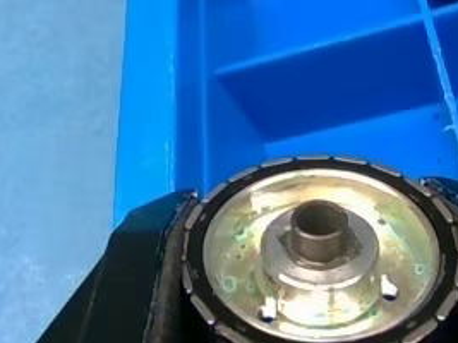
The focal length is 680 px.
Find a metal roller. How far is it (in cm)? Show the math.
Position in the image: (326, 263)
Edge pixels: (192, 309), (453, 309)
Size in the image = 453 - 192 = 261 px
True size ≈ 3.1 cm
Depth = focal length · true size / size in the image = 680 · 3.1 / 261 = 8.1 cm
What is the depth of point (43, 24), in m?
0.290
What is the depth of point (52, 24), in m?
0.288
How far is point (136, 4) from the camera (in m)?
0.158
